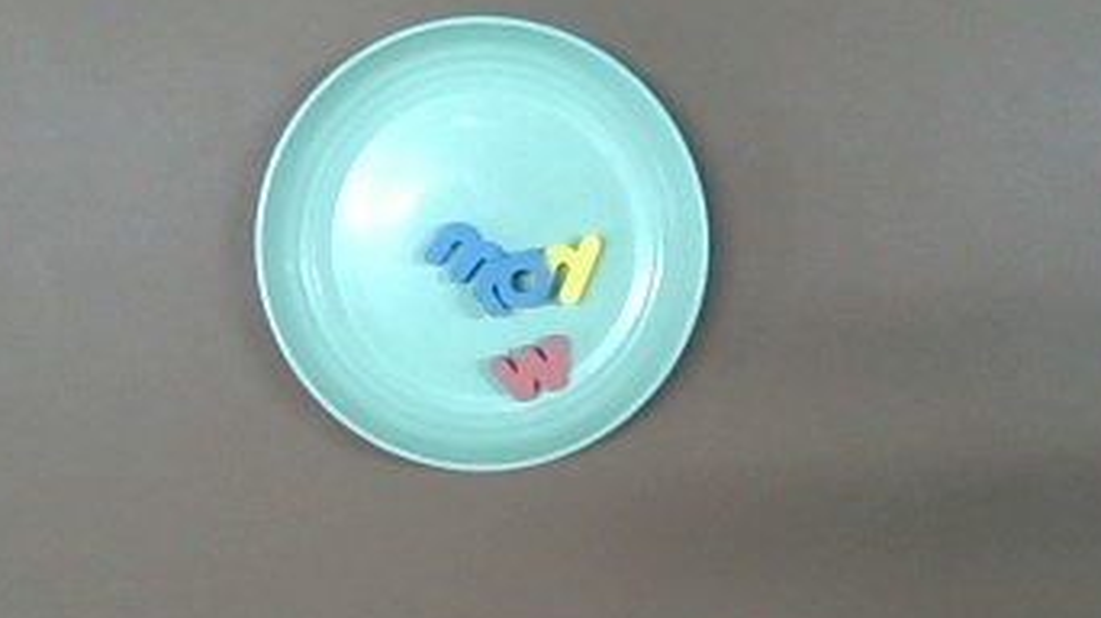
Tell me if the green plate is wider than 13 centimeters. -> Yep.
